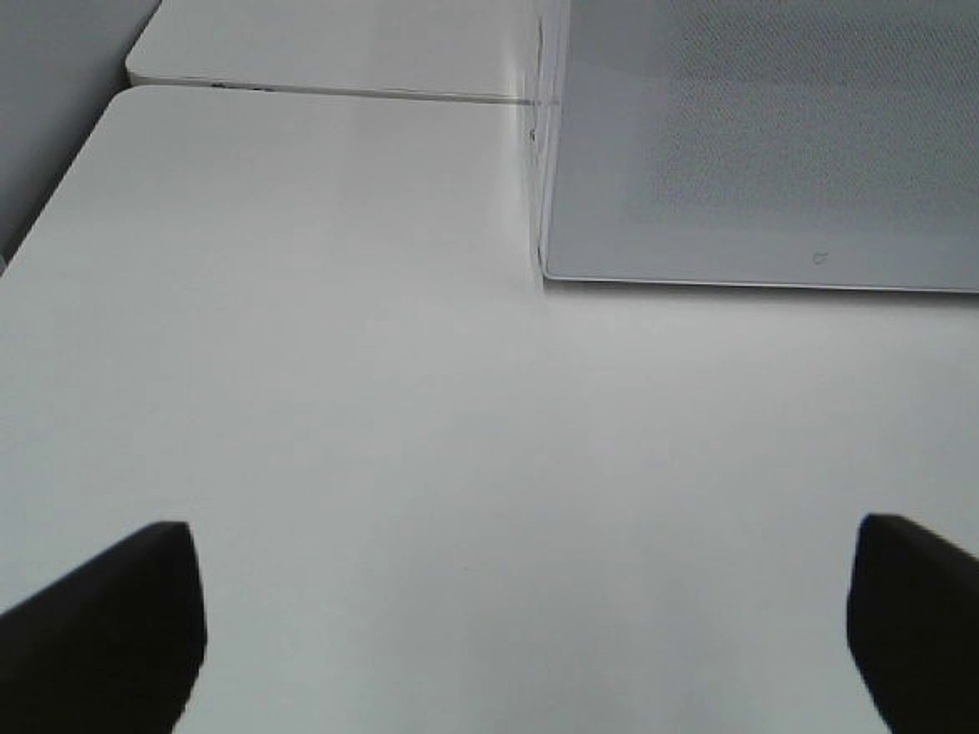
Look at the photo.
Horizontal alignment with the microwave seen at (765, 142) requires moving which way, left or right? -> right
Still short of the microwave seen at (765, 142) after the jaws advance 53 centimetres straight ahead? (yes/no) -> No
